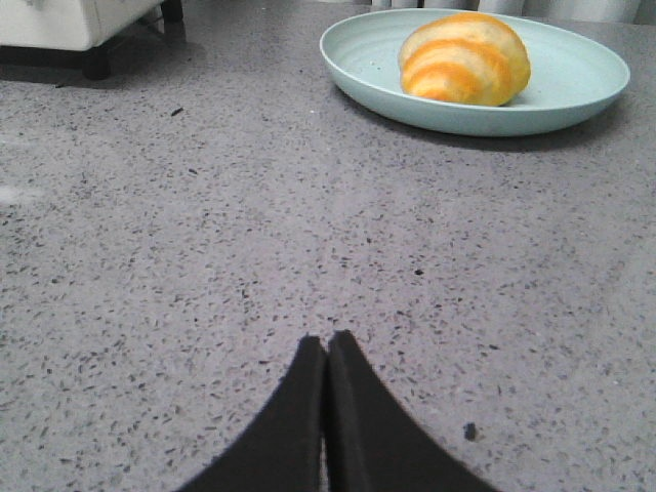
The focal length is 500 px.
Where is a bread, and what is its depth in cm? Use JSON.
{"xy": [467, 58], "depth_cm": 29.9}
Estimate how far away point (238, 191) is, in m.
0.250
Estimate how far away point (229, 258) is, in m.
0.210
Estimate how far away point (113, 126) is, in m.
0.299
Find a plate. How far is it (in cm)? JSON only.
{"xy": [579, 76], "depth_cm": 36.2}
